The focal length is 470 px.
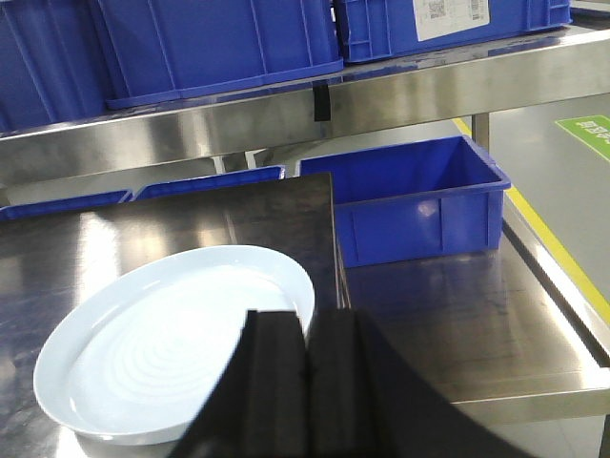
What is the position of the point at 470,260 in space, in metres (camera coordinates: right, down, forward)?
(0.386, 0.113, 1.103)

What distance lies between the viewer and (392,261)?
1159 millimetres

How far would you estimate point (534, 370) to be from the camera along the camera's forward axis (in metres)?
0.776

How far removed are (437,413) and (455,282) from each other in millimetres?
1018

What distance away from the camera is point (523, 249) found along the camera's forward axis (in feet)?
3.568

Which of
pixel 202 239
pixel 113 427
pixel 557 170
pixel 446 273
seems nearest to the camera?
pixel 113 427

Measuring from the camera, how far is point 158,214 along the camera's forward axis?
562 mm

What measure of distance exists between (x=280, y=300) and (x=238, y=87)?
45.1 cm

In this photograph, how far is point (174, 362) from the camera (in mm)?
319

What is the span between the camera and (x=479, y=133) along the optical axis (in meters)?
1.285

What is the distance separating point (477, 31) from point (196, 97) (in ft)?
1.390

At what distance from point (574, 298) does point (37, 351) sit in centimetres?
89.9

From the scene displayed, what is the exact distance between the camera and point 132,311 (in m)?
0.377

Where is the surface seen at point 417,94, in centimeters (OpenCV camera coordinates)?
(12.4, -12.6, 51.7)

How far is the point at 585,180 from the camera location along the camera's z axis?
2.091 metres

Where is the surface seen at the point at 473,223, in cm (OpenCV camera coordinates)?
(38.6, 2.9, 108.4)

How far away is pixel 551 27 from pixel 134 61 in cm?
61.1

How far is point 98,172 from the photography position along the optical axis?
1.860ft

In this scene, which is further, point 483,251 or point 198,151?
point 483,251

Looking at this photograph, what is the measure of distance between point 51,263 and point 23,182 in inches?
5.23

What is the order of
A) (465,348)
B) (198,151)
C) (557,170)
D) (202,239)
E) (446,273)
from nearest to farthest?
(202,239) < (198,151) < (465,348) < (446,273) < (557,170)

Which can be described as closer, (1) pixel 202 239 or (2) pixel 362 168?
(1) pixel 202 239

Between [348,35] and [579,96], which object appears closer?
[579,96]
